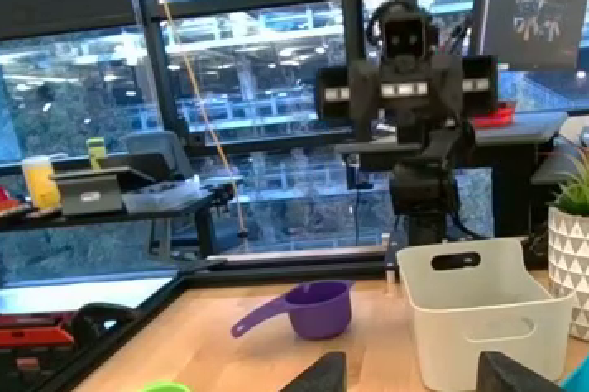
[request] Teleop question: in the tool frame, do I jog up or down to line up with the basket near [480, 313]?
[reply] Down
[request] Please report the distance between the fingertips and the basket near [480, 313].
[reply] Around 33cm
